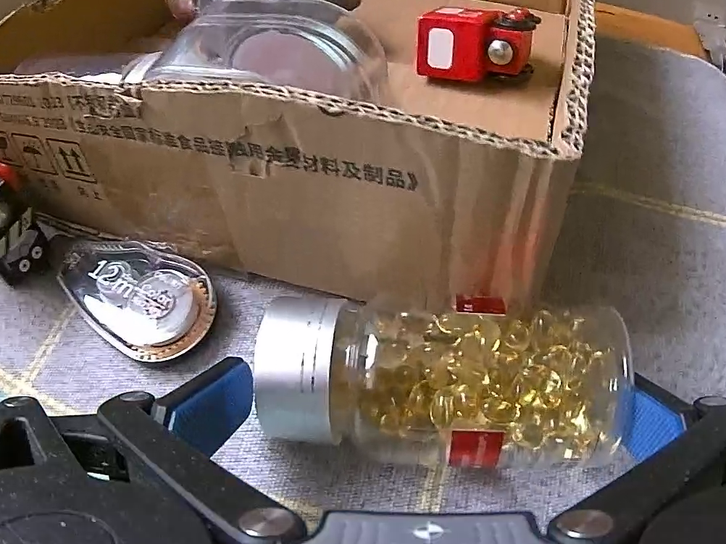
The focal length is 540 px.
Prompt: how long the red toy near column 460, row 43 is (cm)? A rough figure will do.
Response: 5 centimeters

